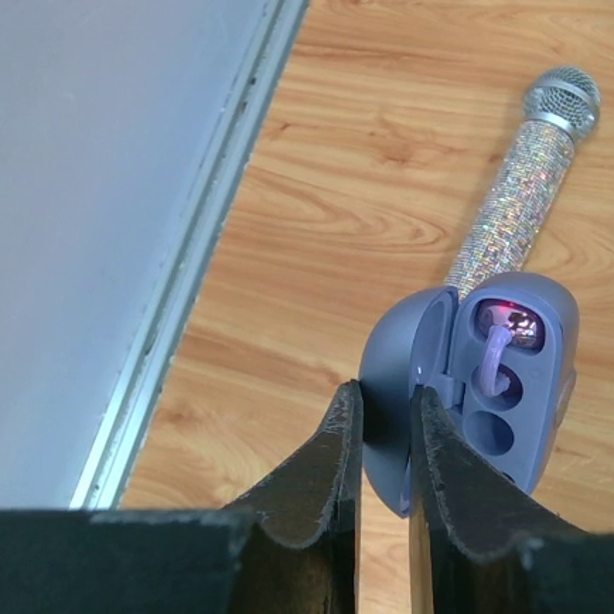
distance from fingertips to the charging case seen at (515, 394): 0.030 m.
